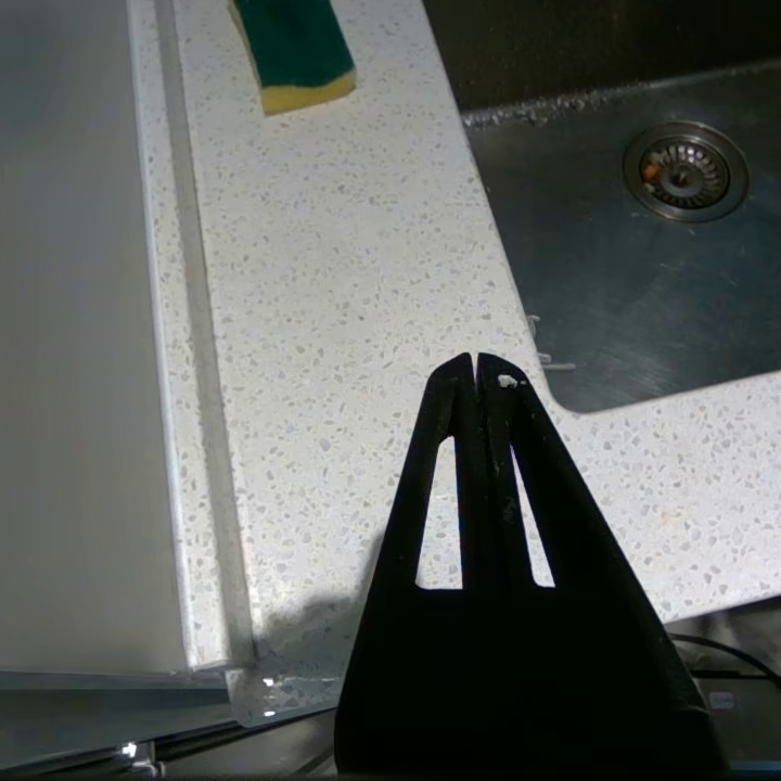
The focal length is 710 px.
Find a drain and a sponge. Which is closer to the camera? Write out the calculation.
Drain: pixel (681, 166), depth ≈ 65.5 cm
Sponge: pixel (305, 68), depth ≈ 38.4 cm
Depths: 38.4 < 65.5
Closer to the camera: sponge
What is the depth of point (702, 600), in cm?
28.7
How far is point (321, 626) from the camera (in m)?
0.291
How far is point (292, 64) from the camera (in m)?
0.383
